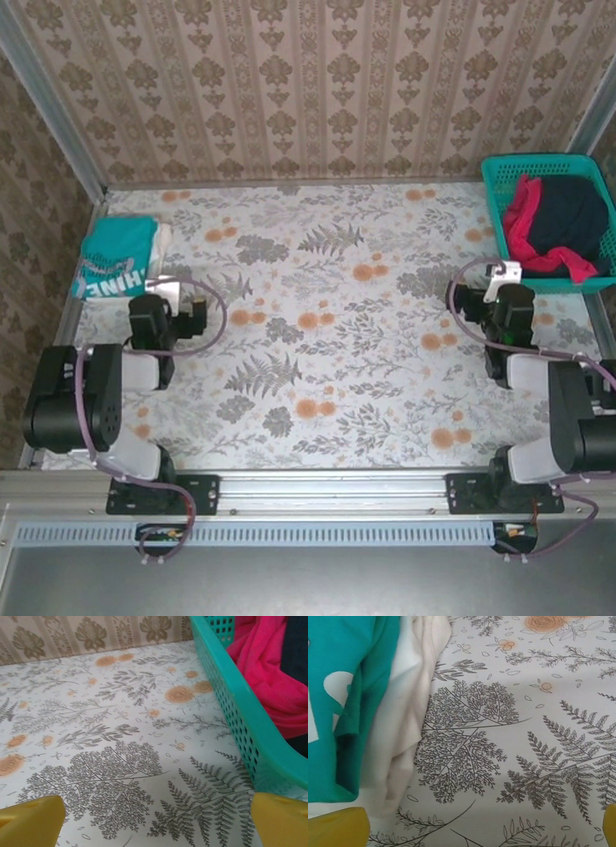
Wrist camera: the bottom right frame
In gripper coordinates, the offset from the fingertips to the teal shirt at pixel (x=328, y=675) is seventy-two millimetres left, forty-eight millimetres up and thirty-eight millimetres forward.
